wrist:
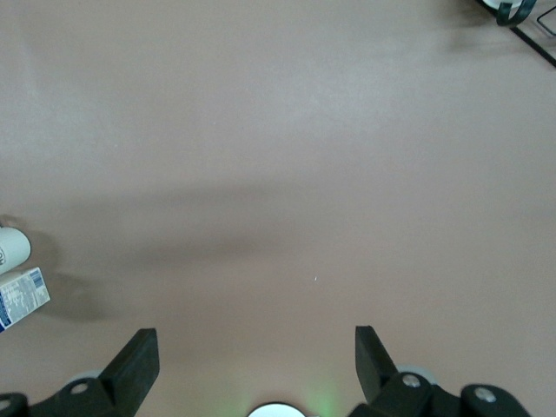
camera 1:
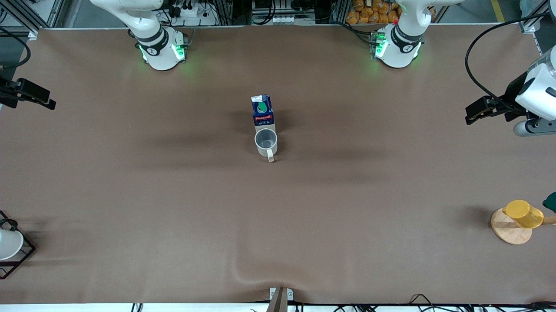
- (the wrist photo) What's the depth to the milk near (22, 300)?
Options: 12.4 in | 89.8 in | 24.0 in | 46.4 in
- 24.0 in
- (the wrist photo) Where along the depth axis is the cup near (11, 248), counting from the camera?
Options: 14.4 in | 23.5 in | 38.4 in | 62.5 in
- 23.5 in
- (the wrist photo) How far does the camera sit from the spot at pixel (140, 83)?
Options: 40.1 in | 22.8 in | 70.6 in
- 22.8 in
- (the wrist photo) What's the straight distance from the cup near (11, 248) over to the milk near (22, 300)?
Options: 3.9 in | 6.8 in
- 3.9 in
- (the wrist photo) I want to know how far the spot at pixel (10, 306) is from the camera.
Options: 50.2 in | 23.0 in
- 23.0 in
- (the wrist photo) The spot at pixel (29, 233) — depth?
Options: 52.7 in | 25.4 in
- 25.4 in
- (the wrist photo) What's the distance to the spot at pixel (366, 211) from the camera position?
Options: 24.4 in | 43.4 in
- 24.4 in
